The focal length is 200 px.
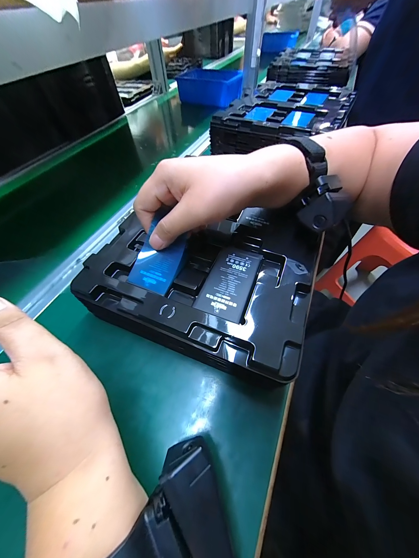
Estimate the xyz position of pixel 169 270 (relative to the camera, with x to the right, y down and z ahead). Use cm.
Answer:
(-4.0, -0.9, 20.4)

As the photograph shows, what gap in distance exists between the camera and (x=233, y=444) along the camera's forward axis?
0.170 m

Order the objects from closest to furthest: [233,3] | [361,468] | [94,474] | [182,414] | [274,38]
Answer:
1. [94,474]
2. [361,468]
3. [182,414]
4. [233,3]
5. [274,38]

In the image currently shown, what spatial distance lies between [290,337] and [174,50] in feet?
4.088

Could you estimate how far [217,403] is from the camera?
18.4cm

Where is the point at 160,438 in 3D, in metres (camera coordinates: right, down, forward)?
(-0.041, 0.135, 0.166)

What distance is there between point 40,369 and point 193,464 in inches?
4.25

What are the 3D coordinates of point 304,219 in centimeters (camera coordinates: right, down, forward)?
(9.3, -5.9, 19.6)

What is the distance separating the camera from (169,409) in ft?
0.594

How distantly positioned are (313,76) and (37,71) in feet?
2.202

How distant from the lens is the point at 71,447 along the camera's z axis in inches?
4.24

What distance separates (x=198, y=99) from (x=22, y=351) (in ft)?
2.918

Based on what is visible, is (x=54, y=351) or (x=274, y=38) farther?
(x=274, y=38)

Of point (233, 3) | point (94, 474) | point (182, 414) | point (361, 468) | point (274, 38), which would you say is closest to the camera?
point (94, 474)

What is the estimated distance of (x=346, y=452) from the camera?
0.148 m

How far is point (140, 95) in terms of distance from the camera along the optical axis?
744mm

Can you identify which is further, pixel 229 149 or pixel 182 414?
pixel 229 149

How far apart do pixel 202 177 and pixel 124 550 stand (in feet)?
0.743

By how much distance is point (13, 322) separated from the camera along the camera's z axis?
0.123 m

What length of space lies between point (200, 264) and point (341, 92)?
1.738 feet

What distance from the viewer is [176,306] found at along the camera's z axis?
173mm

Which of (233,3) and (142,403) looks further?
(233,3)

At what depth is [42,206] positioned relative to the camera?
0.447m
